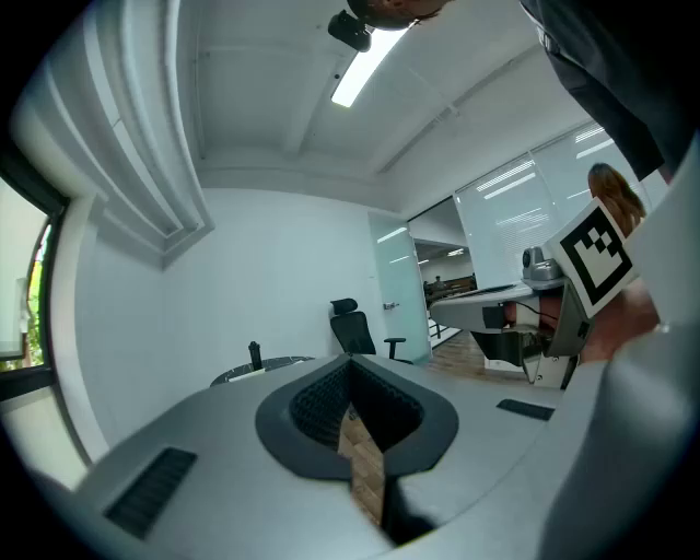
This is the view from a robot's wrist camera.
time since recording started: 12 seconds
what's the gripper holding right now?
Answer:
nothing that i can see
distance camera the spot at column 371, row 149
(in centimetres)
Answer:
245 centimeters
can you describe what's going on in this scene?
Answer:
it's a wide fisheye view of a white-walled office with a black chair, a glass door and a long ceiling light. a person with long hair is over on the right, near a white panel with a black and white square marker. a grey device with black jaws fills the foreground, and there's a window on the left.
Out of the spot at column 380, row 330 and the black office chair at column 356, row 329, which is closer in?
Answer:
the black office chair at column 356, row 329
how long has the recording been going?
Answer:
it's been going for 12 seconds.
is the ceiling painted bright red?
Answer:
no, the ceiling is a whitish colour.
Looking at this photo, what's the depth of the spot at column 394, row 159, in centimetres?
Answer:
284 centimeters
